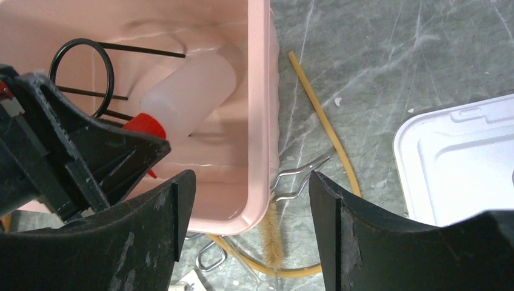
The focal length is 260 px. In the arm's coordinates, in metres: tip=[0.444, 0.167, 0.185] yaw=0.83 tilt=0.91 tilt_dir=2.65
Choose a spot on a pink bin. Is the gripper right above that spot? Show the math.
Pink bin: pixel (229, 151)
Where the gripper would land: (267, 171)
Error right in the picture ~ -0.095 m
Error up in the picture ~ 0.009 m
Picture right, in the arm's axes = (cos(yaw), sin(yaw)) = (cos(0.83), sin(0.83)) = (0.675, 0.738)
Picture up, in the arm's axes = (-sin(yaw), cos(yaw)) = (-0.738, 0.675)
Move = error right * picture right + error up * picture up = -0.095 * (0.675, 0.738) + 0.009 * (-0.738, 0.675) = (-0.071, -0.064) m
Target = tip + move = (0.444, 0.167) + (-0.071, -0.064) = (0.373, 0.103) m
Length of the move = sqrt((-0.071)**2 + (-0.064)**2) = 0.096 m
Lined up (within 0.02 m)? 0.096 >= 0.02, so no
